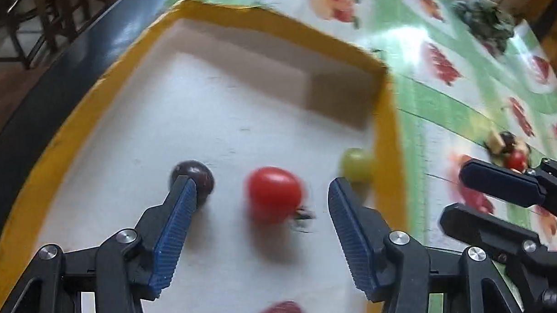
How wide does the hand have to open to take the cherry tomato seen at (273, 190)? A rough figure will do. 3 cm.
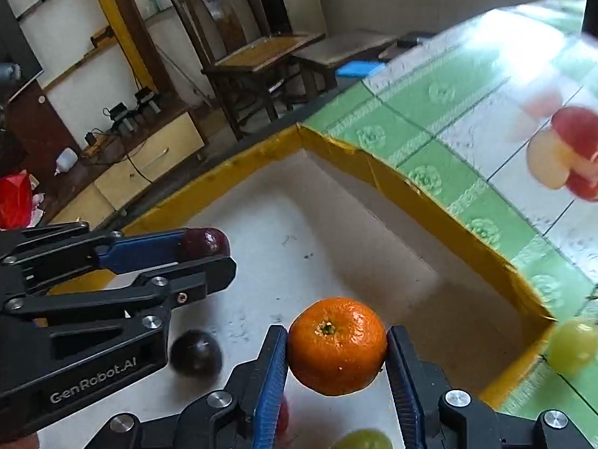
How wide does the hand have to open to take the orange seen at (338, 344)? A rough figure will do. 3 cm.
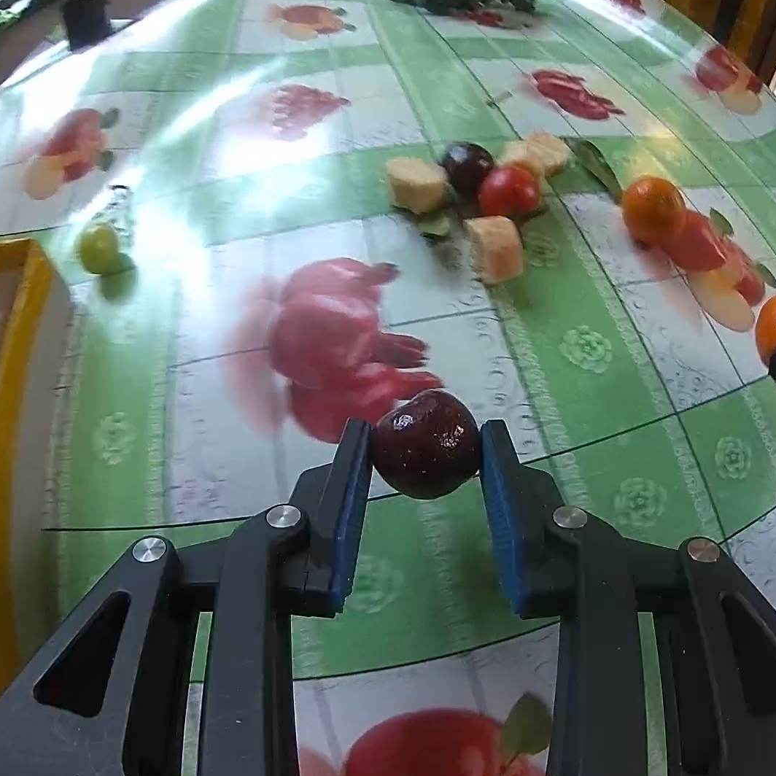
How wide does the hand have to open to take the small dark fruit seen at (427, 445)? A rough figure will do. 3 cm.
